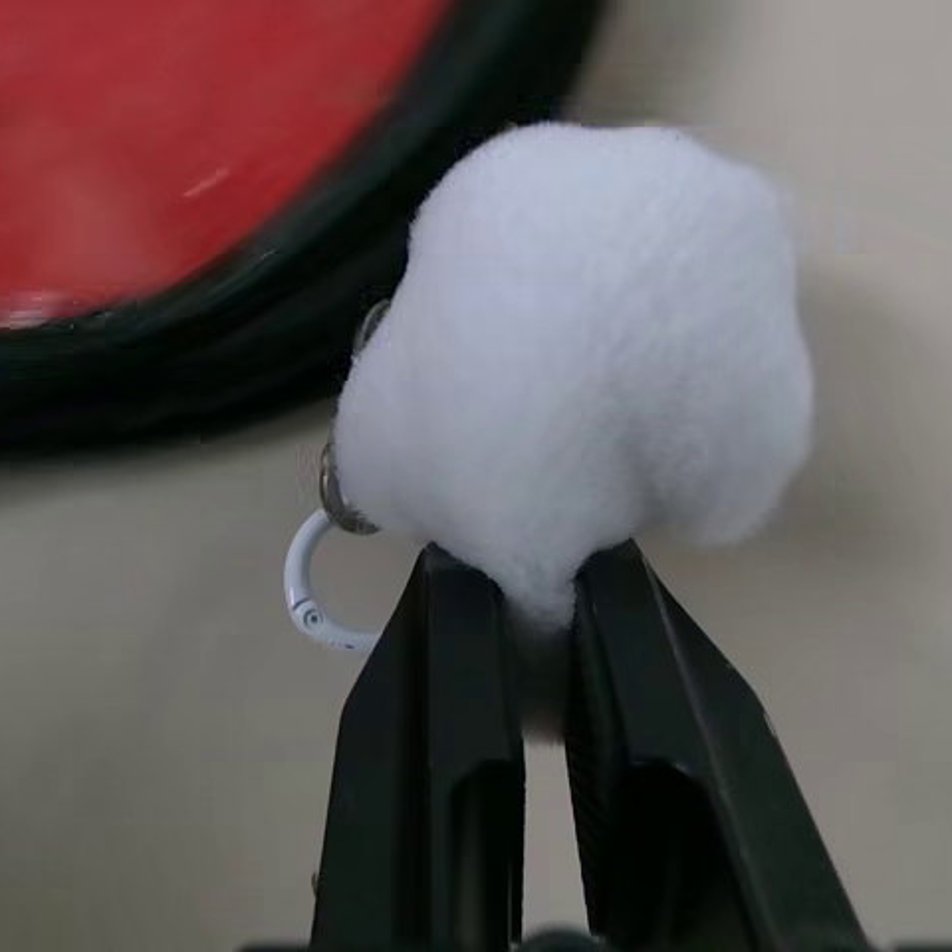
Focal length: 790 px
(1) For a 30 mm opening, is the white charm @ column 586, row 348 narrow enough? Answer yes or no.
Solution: No
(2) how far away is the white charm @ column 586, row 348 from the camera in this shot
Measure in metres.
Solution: I'd say 0.068 m.
